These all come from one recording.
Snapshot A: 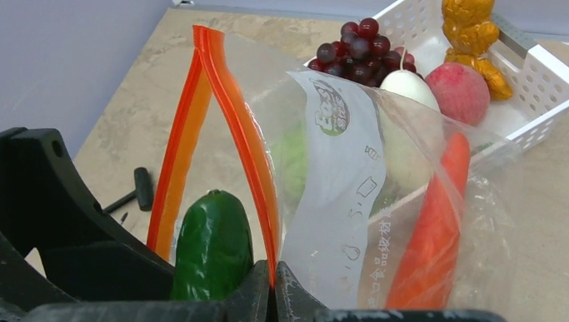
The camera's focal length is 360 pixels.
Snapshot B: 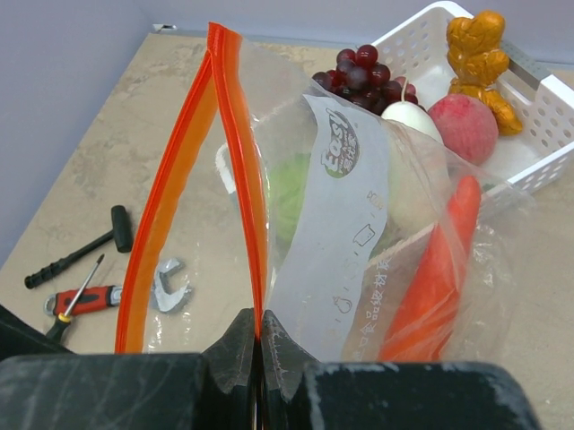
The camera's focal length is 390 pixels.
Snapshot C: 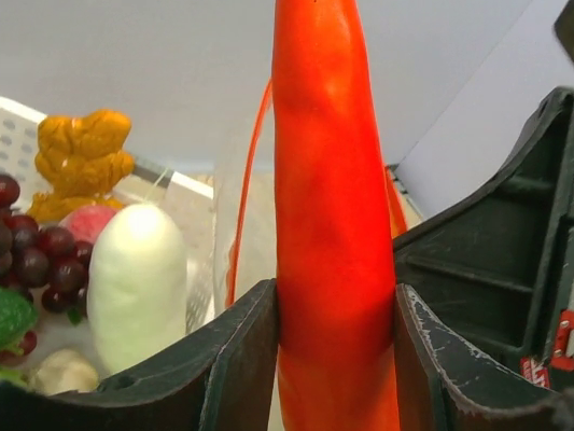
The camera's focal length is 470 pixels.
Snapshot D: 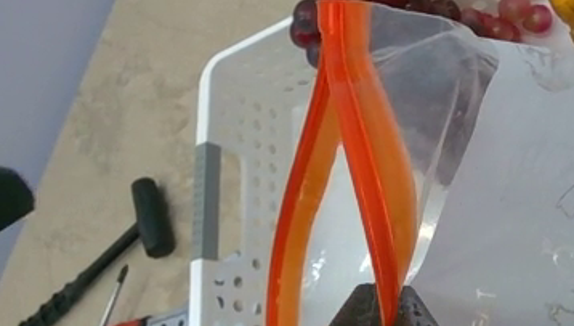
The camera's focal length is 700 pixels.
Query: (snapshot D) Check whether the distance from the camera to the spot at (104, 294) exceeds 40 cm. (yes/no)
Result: yes
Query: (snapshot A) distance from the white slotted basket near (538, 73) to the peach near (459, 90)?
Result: Looks like 7 cm.
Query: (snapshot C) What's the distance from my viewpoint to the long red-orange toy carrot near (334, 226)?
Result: Depth: 12 cm.
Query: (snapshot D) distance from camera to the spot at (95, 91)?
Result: 78 cm from the camera.
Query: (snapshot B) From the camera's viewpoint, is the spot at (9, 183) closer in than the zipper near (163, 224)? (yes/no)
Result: no
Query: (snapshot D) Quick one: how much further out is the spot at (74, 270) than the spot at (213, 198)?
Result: Looks like 22 cm.
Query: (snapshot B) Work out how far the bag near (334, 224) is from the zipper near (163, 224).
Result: roughly 7 cm
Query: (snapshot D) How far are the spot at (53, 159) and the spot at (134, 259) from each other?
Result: Estimated: 21 cm.
